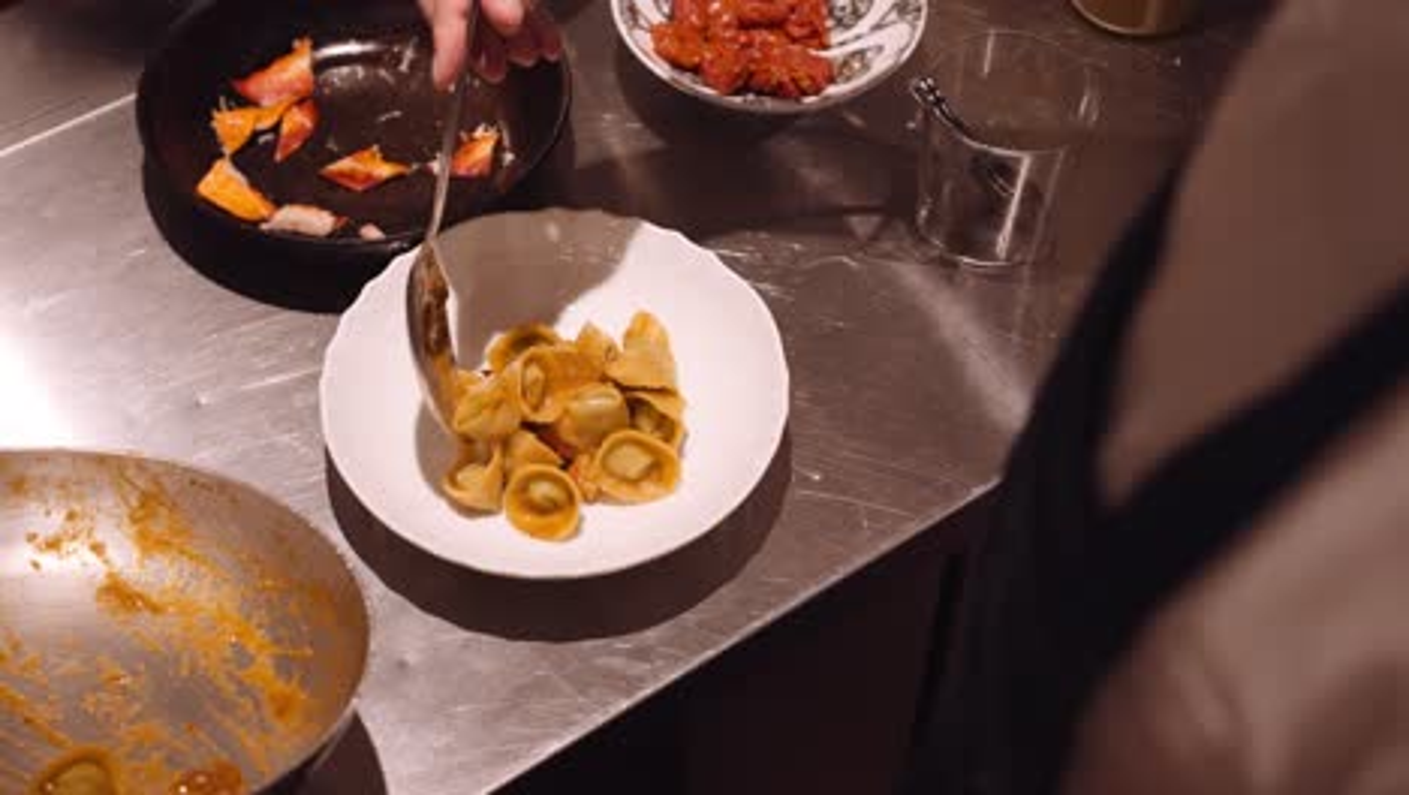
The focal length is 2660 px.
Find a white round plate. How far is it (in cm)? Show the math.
Position in the image: (561, 296)
Edge pixels: (326, 411), (778, 356)
Size in pixels = √((778 - 326)² + (411 - 356)²) = 455 px
Actual size ≈ 23.7 cm
Depth = focal length · actual size / size in pixels = 2660 · 23.7 / 455 = 138.6 cm
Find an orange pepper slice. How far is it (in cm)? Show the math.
Position in the image: (362, 170)
Edge pixels: (320, 173), (407, 167)
Size in pixels = √((407 - 320)² + (173 - 167)²) = 87 px
Actual size ≈ 5.0 cm
Depth = focal length · actual size / size in pixels = 2660 · 5.0 / 87 = 152.9 cm
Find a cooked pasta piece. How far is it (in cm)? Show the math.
Position in the image: (633, 468)
Edge pixels: (594, 462), (678, 474)
Size in pixels = √((678 - 594)² + (474 - 462)²) = 85 px
Actual size ≈ 4.3 cm
Depth = focal length · actual size / size in pixels = 2660 · 4.3 / 85 = 134.6 cm
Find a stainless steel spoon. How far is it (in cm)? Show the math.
Position in the image: (435, 272)
Edge pixels: (441, 426), (471, 4)
Size in pixels = √((471 - 441)² + (426 - 4)²) = 423 px
Actual size ≈ 21.7 cm
Depth = focal length · actual size / size in pixels = 2660 · 21.7 / 423 = 136.5 cm
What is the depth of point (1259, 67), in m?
0.821
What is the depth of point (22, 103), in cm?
159.0
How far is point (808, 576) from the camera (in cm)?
135.1
